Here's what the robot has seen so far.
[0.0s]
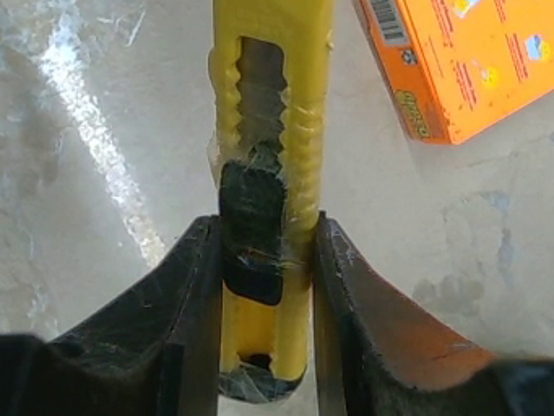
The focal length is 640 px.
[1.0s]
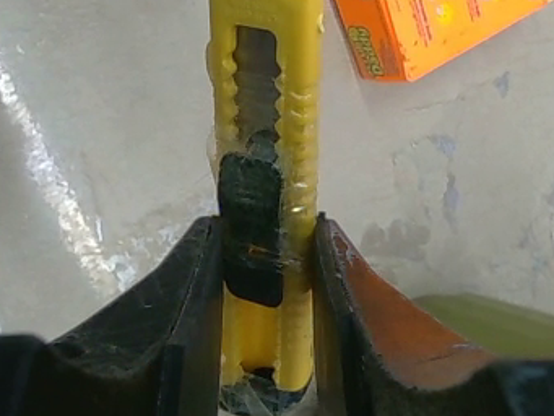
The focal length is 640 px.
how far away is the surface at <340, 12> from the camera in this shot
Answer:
The camera is 14.3 in from the surface at <340, 12>.
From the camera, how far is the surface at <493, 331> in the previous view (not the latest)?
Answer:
About 17.7 in.
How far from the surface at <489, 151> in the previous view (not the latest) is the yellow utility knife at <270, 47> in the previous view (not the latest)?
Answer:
Around 13.9 in.
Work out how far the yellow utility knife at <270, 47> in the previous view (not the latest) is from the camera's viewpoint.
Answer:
Looks like 4.3 in.
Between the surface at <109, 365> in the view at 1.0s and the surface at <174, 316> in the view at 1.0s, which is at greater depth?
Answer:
The surface at <174, 316> in the view at 1.0s lies farther out.
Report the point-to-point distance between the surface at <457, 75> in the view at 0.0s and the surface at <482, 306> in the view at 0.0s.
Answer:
I get 6.7 in.
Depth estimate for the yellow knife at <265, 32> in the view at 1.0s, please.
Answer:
About 4.3 in.
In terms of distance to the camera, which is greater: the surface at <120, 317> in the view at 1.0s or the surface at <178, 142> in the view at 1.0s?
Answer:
It would be the surface at <178, 142> in the view at 1.0s.
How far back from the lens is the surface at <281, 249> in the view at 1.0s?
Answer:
About 5.4 in from the camera.
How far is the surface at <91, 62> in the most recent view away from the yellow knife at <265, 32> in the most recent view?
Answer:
That's roughly 8.4 in.
